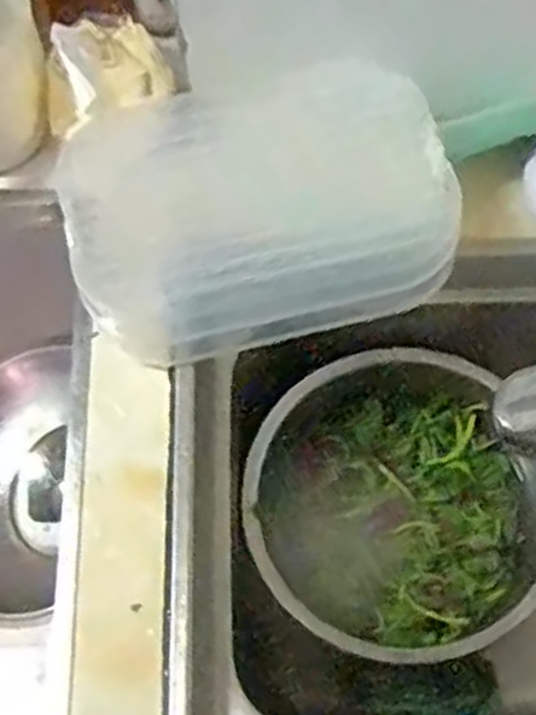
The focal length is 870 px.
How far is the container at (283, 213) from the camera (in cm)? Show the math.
Edges: (68, 256), (453, 165)
Real size ≈ 31.7 cm
Size in pixels = √((453 − 68)² + (256 − 165)²) = 396 px
Depth = focal length × real size ÷ size in pixels = 870 × 31.7 ÷ 396 = 69.6 cm
